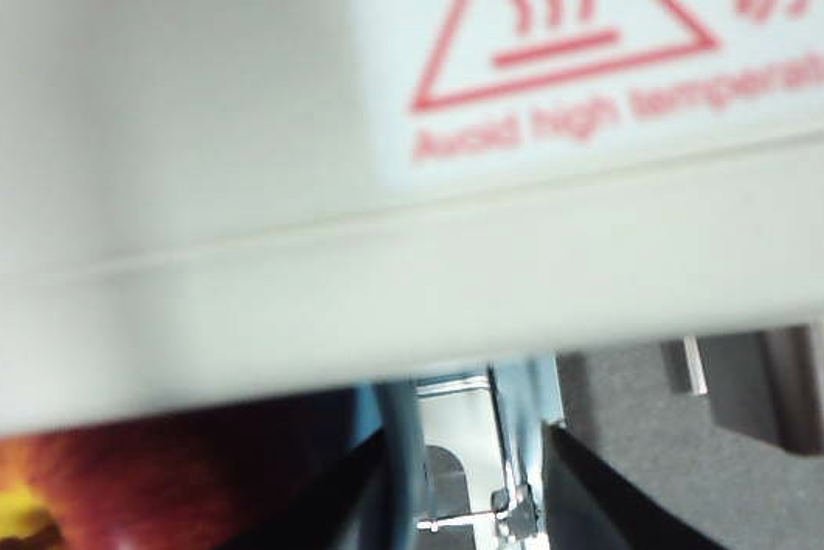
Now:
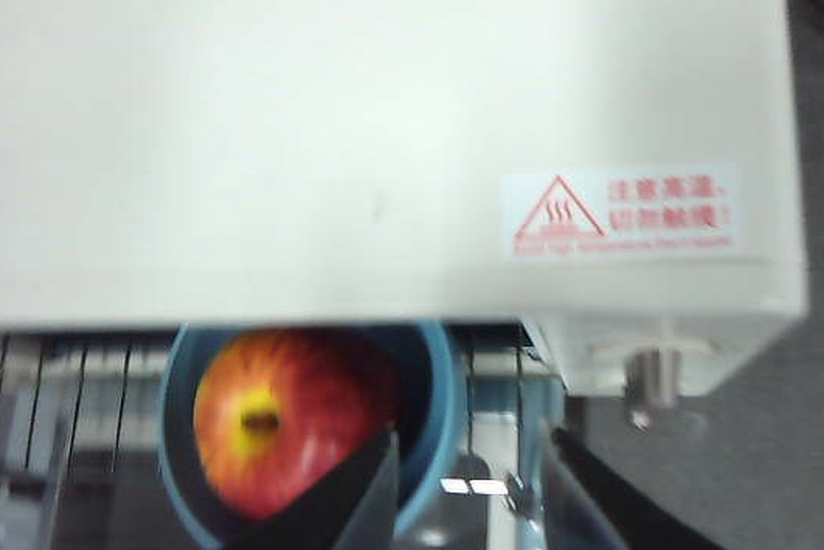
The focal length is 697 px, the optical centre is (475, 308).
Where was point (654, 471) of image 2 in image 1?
[691, 418]
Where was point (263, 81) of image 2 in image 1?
out of view
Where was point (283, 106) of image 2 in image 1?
out of view
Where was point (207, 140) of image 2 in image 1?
out of view
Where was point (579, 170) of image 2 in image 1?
out of view
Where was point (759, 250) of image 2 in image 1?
out of view
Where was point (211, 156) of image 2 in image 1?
out of view
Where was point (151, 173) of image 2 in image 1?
out of view
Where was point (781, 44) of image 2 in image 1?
out of view
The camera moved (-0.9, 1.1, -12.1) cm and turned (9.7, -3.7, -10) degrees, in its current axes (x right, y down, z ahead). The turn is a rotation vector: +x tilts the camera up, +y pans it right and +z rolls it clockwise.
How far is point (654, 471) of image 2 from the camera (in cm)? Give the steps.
Match in image 1: (691, 418)
Lens distortion: small
Corrected for the turn = (691, 418) rotated by (-9.7, 3.7, 10) degrees = (718, 590)
Shift in y = 590 - 471 = 119 px
Pixels from centre = 590 - 308 = 282 px
Depth = (focal length * move down - pixels from centre * move ahead) / shift = (697 * 1.1 - 282 * (-12.1)) / 119 = (766.7 - (-3412.2)) / 119 = 4178.9 / 119 = 35.1 cm
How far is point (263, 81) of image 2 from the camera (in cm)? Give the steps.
Match in image 1: out of view, so can't triangulate
Estimated depth: about 19.9 cm
